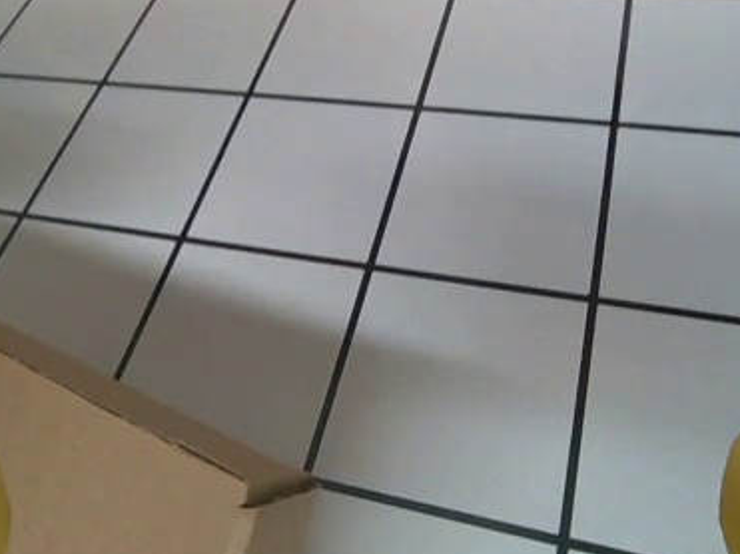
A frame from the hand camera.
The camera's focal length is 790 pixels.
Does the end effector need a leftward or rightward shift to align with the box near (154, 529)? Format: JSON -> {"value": "left"}
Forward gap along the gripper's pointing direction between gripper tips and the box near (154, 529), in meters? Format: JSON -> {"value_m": 0.109}
